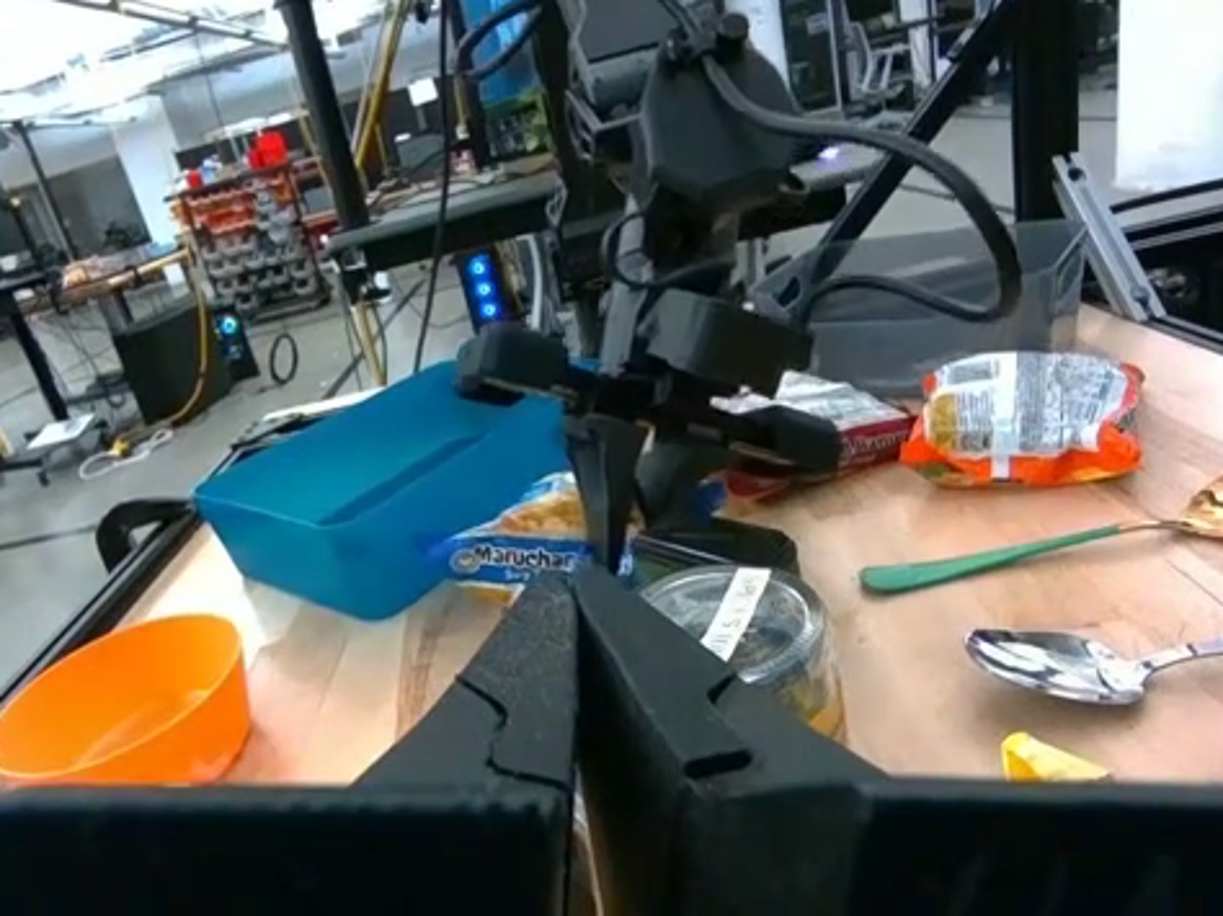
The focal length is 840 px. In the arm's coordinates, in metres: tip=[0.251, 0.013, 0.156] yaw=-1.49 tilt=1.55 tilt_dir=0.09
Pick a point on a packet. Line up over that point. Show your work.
Packet: pixel (1028, 414)
Where the gripper would land: below the image
Gap right in the image ~ 0.241 m
Gap up in the image ~ 0.316 m
Image right, in the arm's axes = (cos(yaw), sin(yaw)) = (cos(-1.49), sin(-1.49)) = (0.081, -0.997)
Image up, in the arm's axes = (-sin(yaw), cos(yaw)) = (0.997, 0.081)
Move = gap right * image right + gap up * image up = 0.241 * (0.081, -0.997) + 0.316 * (0.997, 0.081) = (0.335, -0.215) m
New position = tip + move = (0.251, 0.013) + (0.335, -0.215) = (0.586, -0.202) m
Distance to move = sqrt(0.335**2 + (-0.215)**2) = 0.398 m
Lined up already (within 0.02 m)? 0.398 >= 0.02, so no
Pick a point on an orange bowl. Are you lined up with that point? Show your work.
Orange bowl: pixel (132, 710)
Where the gripper would land: below the image
Gap right in the image ~ -0.249 m
Gap up in the image ~ 0.263 m
Image right, in the arm's axes = (cos(yaw), sin(yaw)) = (cos(-1.49), sin(-1.49)) = (0.081, -0.997)
Image up, in the arm's axes = (-sin(yaw), cos(yaw)) = (0.997, 0.081)
Move = gap right * image right + gap up * image up = -0.249 * (0.081, -0.997) + 0.263 * (0.997, 0.081) = (0.242, 0.270) m
New position = tip + move = (0.251, 0.013) + (0.242, 0.270) = (0.493, 0.283) m
Distance to move = sqrt(0.242**2 + 0.270**2) = 0.363 m
Lined up (within 0.02 m)? 0.363 >= 0.02, so no
